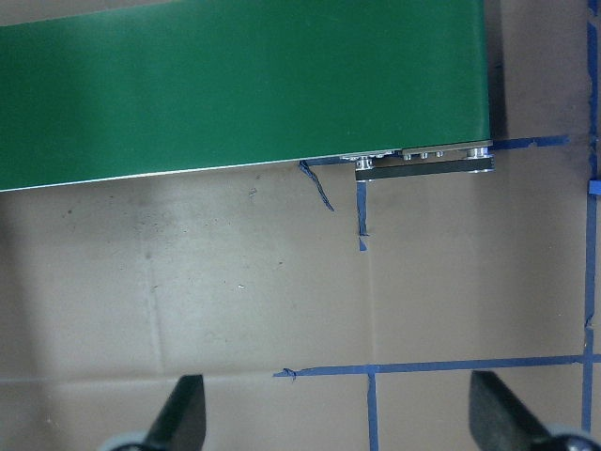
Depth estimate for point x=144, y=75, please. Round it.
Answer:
40 cm
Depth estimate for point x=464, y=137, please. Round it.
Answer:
38 cm
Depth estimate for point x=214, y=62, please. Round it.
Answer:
39 cm
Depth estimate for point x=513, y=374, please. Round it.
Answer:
49 cm
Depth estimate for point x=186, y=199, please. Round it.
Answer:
48 cm
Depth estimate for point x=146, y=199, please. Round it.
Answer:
49 cm
